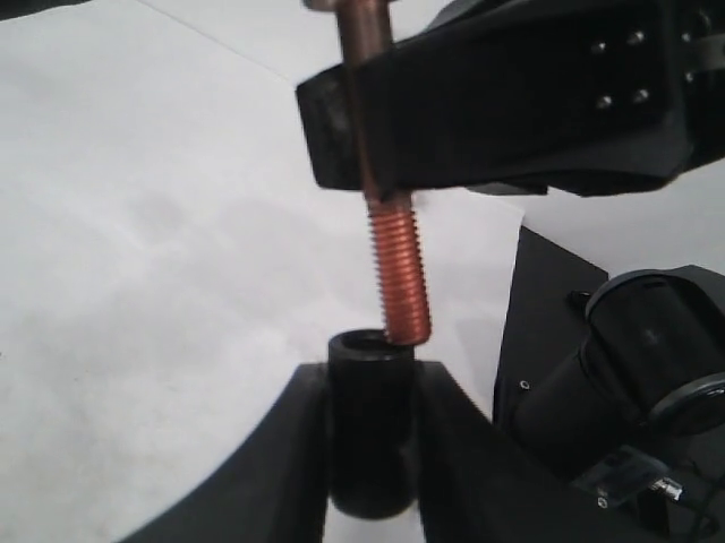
<question>Hey, which is nearer the camera, point (398, 304) or point (479, 306)? Return JSON.</question>
<answer>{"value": "point (398, 304)"}</answer>
<question>Please report the distance between the lens and point (636, 257). [m] Return JSON.</question>
<answer>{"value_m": 0.678}</answer>
<question>From the camera, how far is point (51, 102) (m)? Return JSON.</question>
<answer>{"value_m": 0.507}</answer>
<question>How far does point (621, 468) lie from the point of view of this shot (m)? Return JSON.</question>
<answer>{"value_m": 0.390}</answer>
<question>Would you say point (272, 102) sits under 0.3 m away from the camera? Return JSON.</question>
<answer>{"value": false}</answer>
<question>how far point (479, 306) from point (51, 102)
[m] Return JSON.</question>
<answer>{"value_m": 0.436}</answer>
<question>I'd like the distance from the camera to point (653, 361). [m] Return JSON.</question>
<answer>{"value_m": 0.335}</answer>
